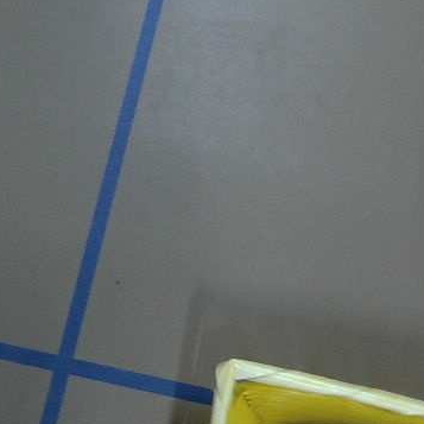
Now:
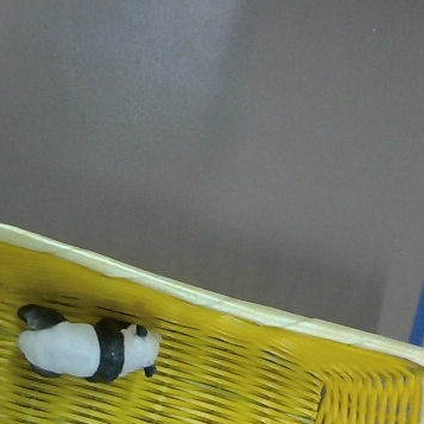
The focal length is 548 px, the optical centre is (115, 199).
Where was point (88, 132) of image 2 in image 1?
[307, 249]
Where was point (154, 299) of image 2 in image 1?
out of view
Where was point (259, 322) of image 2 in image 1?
out of view
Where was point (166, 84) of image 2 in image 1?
[374, 193]
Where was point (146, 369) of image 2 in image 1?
out of view
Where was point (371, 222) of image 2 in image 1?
out of view
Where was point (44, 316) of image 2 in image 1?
out of view
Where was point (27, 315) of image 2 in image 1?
out of view
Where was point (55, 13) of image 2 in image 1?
[257, 135]
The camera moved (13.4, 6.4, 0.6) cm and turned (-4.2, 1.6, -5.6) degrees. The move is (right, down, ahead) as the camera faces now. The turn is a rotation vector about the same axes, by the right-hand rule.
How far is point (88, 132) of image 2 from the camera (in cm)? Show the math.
Same point in image 1: (307, 249)
Lens distortion: small
With the camera's turn undone = (307, 249) rotated by (4.2, -1.6, 5.6) degrees = (285, 226)
Shift in x = 285 - 88 = 197 px
Pixels from centre = 285 - 115 = 170 px
Depth = (focal length * move right - pixels from centre * move ahead) / shift = (548 * 13.4 - 170 * 0.6) / 197 = (7343.2 - 102) / 197 = 7241.2 / 197 = 36.8 cm
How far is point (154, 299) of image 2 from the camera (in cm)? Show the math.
Same point in image 1: out of view, so can't triangulate
Depth ~ 30.9 cm
